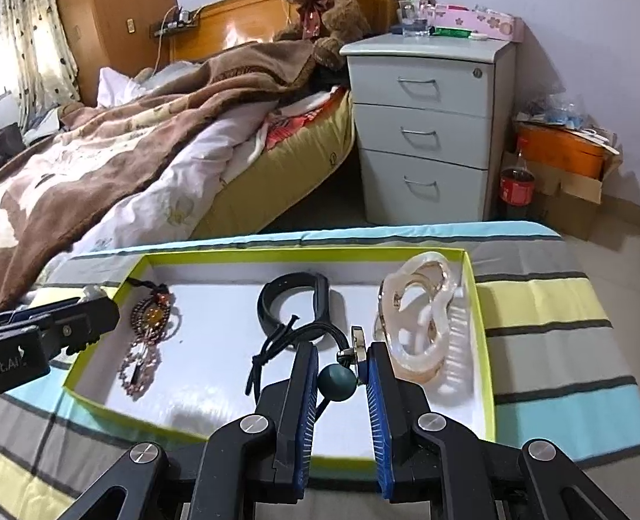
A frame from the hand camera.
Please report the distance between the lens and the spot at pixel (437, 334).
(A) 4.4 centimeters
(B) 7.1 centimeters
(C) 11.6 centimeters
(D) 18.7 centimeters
D
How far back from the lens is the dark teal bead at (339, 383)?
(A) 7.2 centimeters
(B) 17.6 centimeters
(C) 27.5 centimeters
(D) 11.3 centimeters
D
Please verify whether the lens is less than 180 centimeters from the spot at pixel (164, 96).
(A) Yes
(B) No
A
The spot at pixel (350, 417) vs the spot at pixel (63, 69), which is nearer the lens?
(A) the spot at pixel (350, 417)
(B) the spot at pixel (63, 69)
A
